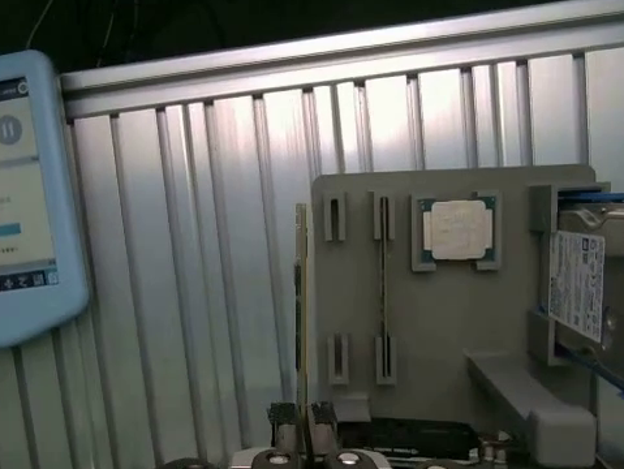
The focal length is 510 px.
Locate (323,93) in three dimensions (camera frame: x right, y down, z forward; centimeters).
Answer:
(0.8, -10.9, 40.6)

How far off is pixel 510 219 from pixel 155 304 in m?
0.29

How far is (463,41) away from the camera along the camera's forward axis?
1.316 ft

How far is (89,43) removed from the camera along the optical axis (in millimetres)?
1228

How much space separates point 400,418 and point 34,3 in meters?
1.34

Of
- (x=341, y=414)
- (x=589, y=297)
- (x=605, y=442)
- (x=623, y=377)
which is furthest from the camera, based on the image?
(x=605, y=442)

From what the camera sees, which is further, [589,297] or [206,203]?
[206,203]

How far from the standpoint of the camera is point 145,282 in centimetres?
41.9

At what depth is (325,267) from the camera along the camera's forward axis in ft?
1.32

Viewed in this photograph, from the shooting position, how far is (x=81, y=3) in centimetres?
122.7

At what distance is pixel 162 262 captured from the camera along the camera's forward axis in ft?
1.37

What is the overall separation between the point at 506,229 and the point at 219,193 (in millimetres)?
223

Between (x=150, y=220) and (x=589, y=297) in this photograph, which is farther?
(x=150, y=220)

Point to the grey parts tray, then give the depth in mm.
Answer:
[465, 319], 402 mm

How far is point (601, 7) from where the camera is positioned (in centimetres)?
39.4

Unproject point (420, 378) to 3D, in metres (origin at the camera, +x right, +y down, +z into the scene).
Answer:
(0.085, 0.114, 0.406)

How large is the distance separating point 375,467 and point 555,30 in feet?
1.28

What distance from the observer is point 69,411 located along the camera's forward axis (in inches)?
17.07
